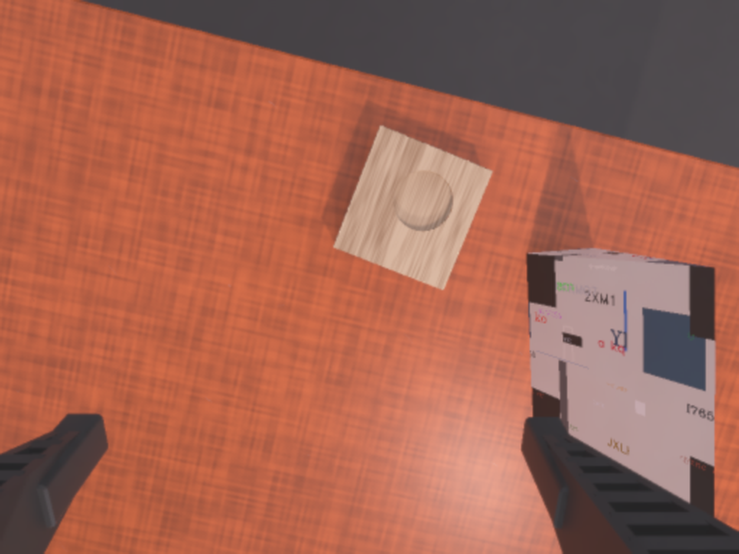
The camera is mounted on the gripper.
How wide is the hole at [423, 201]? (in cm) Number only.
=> 4.1
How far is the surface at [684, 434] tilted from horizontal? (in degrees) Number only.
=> 69
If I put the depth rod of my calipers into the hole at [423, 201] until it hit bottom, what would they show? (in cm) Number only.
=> 0.5
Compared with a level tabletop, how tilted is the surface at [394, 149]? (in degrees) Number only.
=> 0
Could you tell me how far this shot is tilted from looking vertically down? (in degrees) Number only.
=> 7
